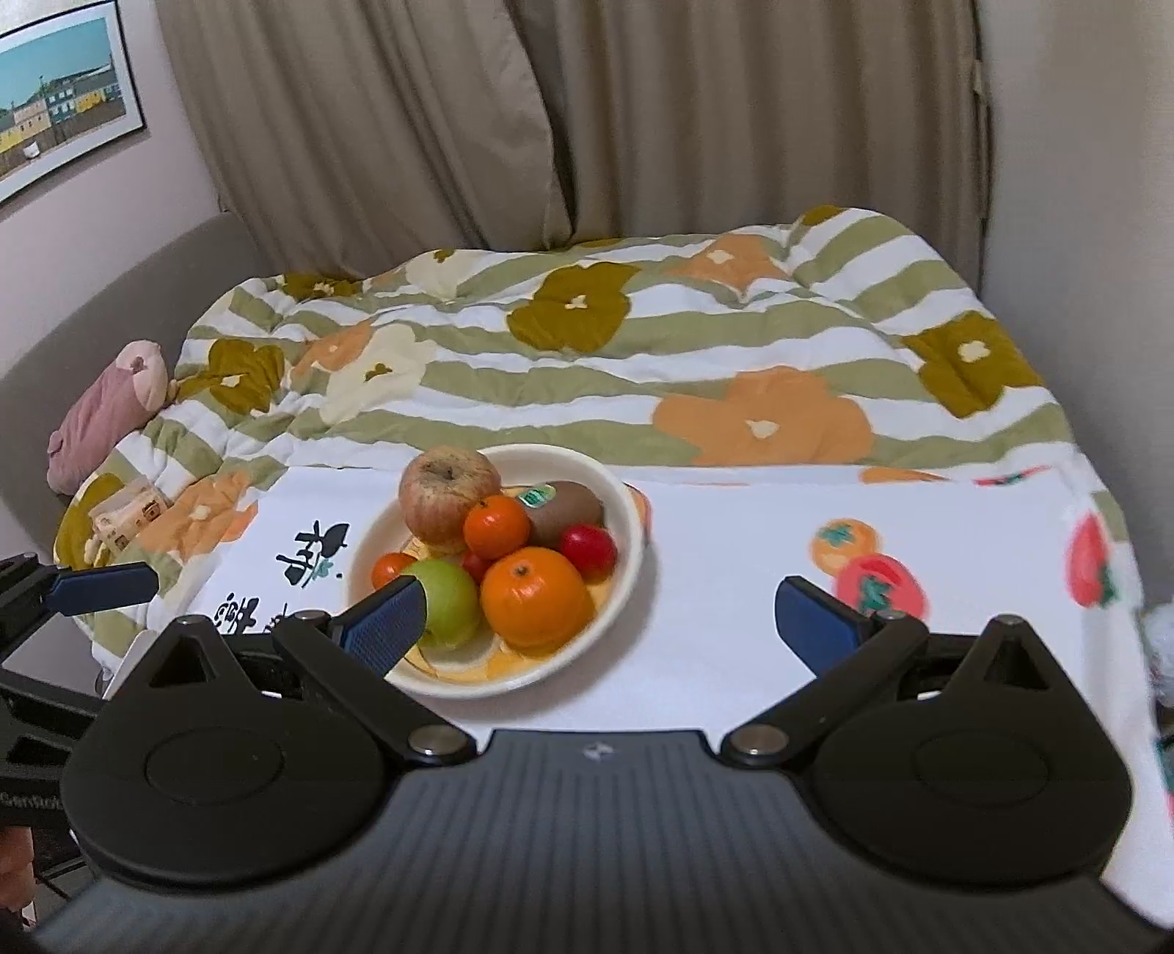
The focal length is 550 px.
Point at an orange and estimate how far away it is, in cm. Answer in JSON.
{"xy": [536, 601], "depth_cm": 28.4}
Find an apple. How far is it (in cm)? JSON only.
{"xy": [442, 485], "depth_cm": 33.6}
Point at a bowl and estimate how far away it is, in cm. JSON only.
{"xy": [548, 461], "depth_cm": 39.2}
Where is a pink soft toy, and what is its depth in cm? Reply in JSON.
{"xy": [128, 392], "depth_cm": 83.6}
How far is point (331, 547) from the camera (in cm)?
40.8
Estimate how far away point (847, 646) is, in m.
0.099
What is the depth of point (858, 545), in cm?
31.8
